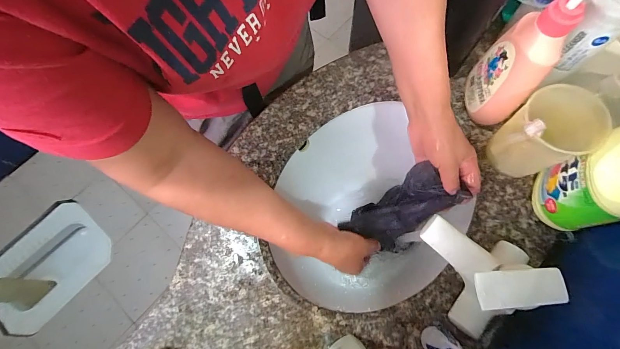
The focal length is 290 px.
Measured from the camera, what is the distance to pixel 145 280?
1.098 metres

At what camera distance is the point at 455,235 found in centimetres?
36.0

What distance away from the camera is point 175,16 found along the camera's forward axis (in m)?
0.209

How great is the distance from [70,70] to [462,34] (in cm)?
44.0

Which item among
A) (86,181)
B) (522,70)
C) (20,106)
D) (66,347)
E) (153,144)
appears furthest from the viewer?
(86,181)

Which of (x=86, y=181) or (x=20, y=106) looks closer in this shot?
(x=20, y=106)

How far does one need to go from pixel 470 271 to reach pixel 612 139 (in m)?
0.203

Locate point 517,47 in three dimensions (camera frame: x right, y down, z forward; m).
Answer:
(0.245, -0.149, 0.345)

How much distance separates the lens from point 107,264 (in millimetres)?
1104

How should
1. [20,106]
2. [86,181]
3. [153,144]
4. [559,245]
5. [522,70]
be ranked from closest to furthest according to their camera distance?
1. [20,106]
2. [153,144]
3. [522,70]
4. [559,245]
5. [86,181]

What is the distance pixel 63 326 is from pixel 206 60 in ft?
4.034

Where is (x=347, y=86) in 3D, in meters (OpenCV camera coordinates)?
(0.063, -0.148, 0.491)

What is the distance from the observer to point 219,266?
0.407 meters

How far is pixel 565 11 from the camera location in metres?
0.302

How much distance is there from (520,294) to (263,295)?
0.293 metres

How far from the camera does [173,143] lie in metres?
0.290

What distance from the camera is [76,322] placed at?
101.9cm

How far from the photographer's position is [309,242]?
37.0cm

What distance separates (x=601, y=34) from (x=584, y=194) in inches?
7.32

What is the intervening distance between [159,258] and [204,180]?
40.15 inches

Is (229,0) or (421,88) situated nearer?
(229,0)

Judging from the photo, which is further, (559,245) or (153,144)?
(559,245)

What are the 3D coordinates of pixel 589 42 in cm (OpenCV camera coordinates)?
(33.0, -15.6, 34.6)
